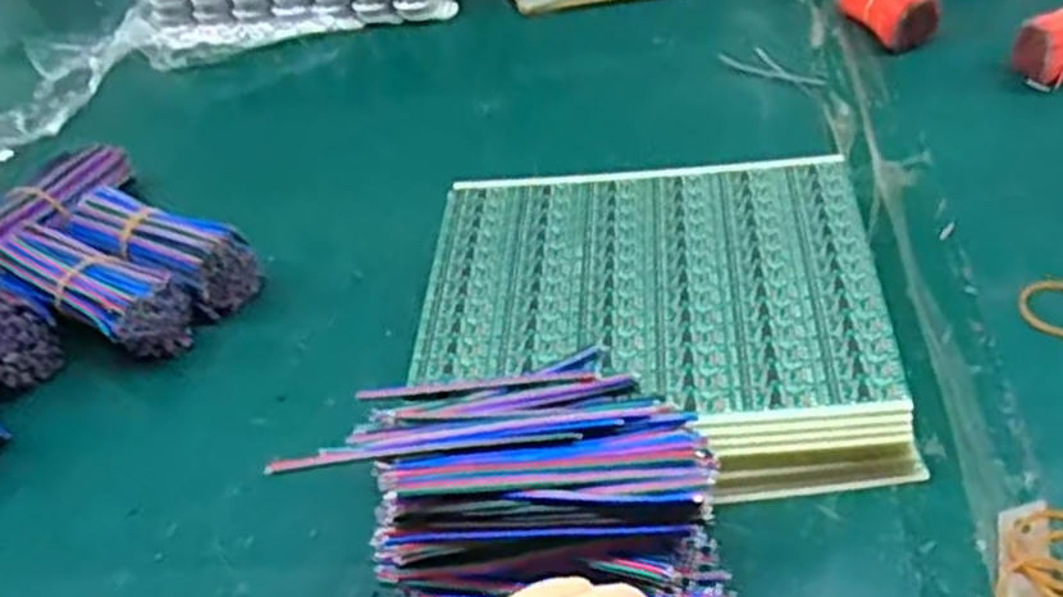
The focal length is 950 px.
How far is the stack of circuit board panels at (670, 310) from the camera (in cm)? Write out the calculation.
Edges: (406, 377), (898, 342)
Real size: about 21.7 cm
Size in pixels = sqrt((898 - 406)^2 + (377 - 342)^2) = 493 px
Distance = focal length * real size / size in pixels = 950 * 21.7 / 493 = 41.8 cm
